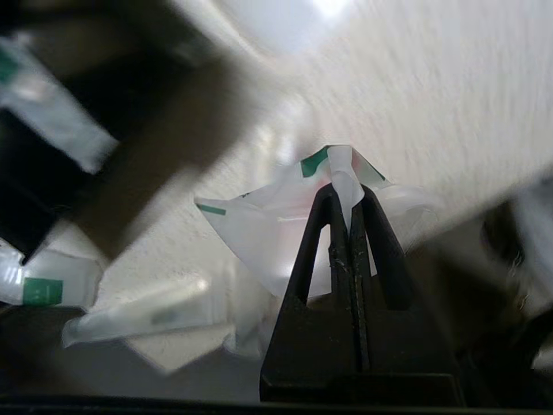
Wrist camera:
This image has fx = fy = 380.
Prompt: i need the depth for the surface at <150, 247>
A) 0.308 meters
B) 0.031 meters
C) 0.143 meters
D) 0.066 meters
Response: A

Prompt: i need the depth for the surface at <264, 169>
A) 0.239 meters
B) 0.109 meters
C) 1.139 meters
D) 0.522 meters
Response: A

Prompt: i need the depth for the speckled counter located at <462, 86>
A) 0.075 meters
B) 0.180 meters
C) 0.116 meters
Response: B

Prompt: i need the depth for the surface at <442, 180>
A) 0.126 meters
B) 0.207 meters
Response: B

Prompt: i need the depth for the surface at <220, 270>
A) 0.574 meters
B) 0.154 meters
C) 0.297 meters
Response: C

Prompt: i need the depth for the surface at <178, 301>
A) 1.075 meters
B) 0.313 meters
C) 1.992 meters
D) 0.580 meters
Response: B

